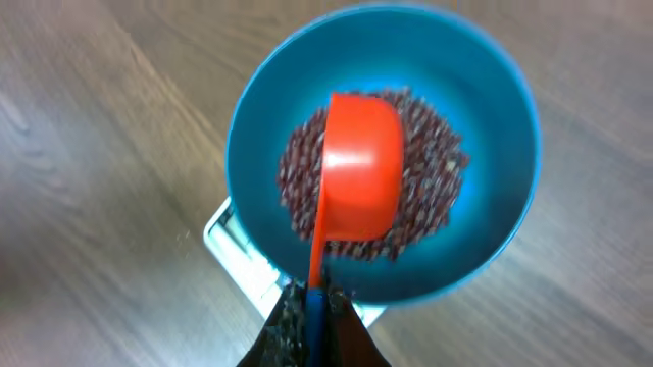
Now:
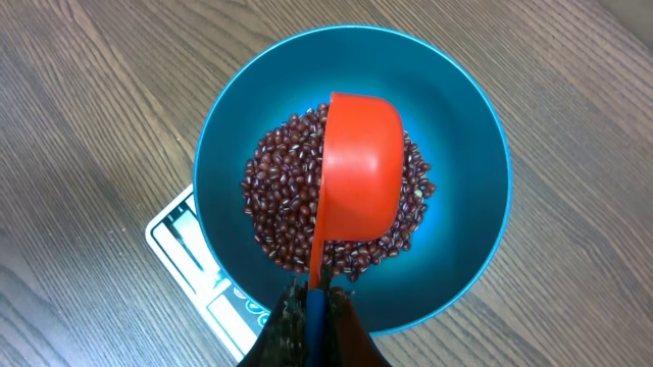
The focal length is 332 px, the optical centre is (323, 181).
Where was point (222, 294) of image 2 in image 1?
[274, 283]
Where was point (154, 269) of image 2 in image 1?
[214, 268]
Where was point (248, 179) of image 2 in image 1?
[282, 172]
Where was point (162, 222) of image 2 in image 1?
[217, 224]
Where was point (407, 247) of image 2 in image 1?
[445, 222]
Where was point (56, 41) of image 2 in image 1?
[126, 83]
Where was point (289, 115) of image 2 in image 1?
[315, 108]
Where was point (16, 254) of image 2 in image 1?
[110, 262]
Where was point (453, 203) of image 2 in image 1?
[489, 170]
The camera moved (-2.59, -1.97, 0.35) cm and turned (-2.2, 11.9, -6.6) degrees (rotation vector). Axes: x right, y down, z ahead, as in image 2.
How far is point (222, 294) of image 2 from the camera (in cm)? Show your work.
Same point in image 1: (274, 283)
Lens distortion: small
Corrected for the turn = (274, 283) rotated by (2.2, -11.9, 6.6) degrees = (190, 264)
Parallax in x = 190 - 222 = -32 px
Pixels from centre = 190 - 323 = -133 px
Depth = (focal length × move right - pixels from centre × move ahead) / parallax = (332 × (-2.59) - (-133) × 0.35) / (-32) = (-859.88 - (-46.55)) / (-32) = -813.33 / (-32) = 25.4 cm
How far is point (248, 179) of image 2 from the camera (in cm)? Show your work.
Same point in image 1: (282, 172)
Lens distortion: small
Corrected for the turn = (282, 172) rotated by (2.2, -11.9, 6.6) degrees = (211, 149)
Parallax in x = 211 - 248 = -37 px
Pixels from centre = 211 - 323 = -112 px
Depth = (focal length × move right - pixels from centre × move ahead) / parallax = (332 × (-2.59) - (-112) × 0.35) / (-37) = (-859.88 - (-39.2)) / (-37) = -820.68 / (-37) = 22.2 cm
